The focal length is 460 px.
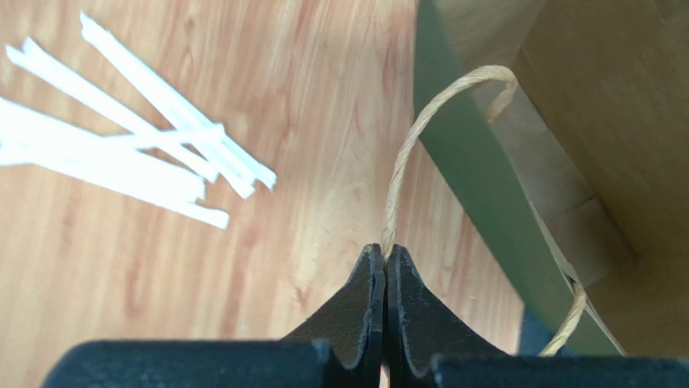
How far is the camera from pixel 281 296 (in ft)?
1.43

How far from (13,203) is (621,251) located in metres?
0.58

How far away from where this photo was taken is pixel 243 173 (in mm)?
451

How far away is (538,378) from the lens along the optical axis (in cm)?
3.0

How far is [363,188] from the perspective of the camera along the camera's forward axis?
1.438 feet

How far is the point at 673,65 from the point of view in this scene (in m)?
0.24

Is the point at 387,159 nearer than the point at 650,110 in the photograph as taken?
No

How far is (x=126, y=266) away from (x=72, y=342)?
0.09 metres

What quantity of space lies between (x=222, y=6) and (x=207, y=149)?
0.483 feet

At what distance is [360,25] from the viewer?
0.46 metres

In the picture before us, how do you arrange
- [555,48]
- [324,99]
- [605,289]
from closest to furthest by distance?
[555,48], [605,289], [324,99]

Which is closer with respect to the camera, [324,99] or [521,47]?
[521,47]

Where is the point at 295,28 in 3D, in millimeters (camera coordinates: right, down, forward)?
(-47, -164, 464)

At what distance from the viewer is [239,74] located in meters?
0.47

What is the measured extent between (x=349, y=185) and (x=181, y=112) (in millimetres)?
178

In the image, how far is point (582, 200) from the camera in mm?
409

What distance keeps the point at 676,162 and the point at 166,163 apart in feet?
1.39

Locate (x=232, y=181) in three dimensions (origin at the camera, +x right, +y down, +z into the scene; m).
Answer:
(-0.105, -0.012, 0.453)

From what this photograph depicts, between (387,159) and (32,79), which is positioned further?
(32,79)

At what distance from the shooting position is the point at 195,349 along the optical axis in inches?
1.34

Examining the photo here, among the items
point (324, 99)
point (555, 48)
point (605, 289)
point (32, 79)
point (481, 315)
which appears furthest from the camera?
point (32, 79)

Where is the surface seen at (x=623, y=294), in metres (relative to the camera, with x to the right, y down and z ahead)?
(0.215, 0.077, 0.333)

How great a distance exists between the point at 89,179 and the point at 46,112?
84mm
